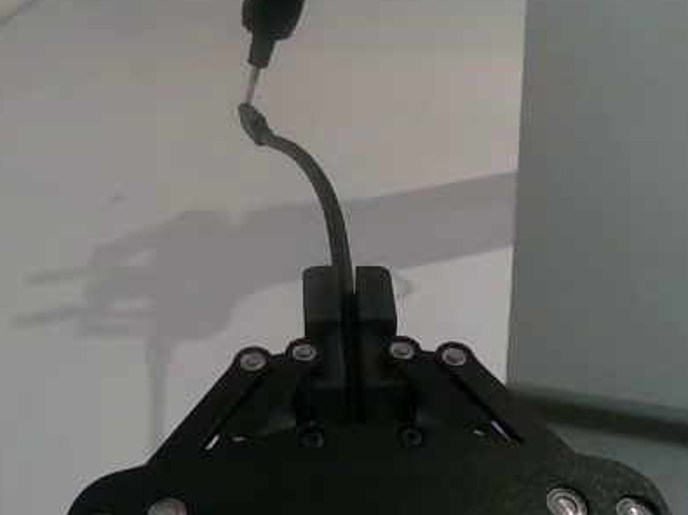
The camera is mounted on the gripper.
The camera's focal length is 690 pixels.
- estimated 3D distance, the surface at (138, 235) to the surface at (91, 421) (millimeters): 159
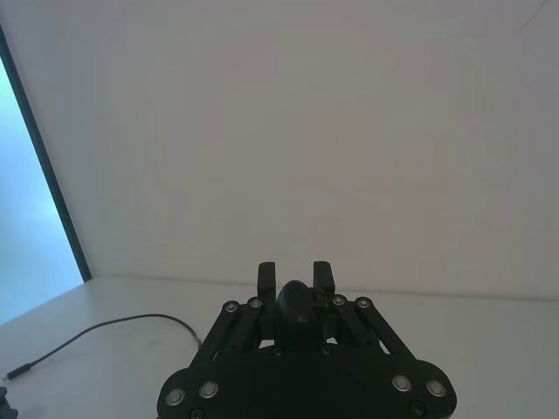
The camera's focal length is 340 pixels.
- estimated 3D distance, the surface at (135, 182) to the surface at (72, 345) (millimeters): 333
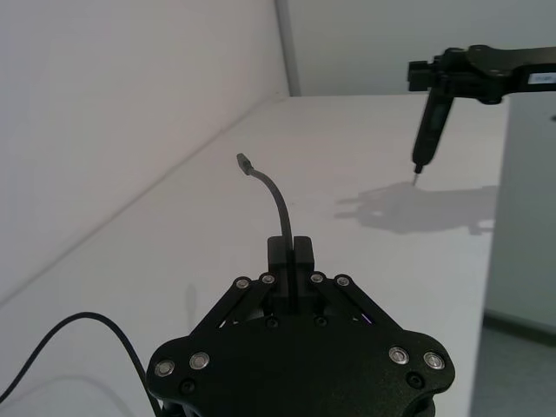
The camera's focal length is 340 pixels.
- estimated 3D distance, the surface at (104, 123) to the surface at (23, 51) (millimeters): 144
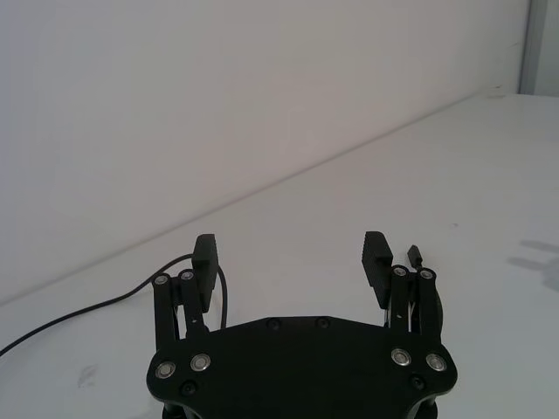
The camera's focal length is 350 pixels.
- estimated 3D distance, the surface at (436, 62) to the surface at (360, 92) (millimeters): 216
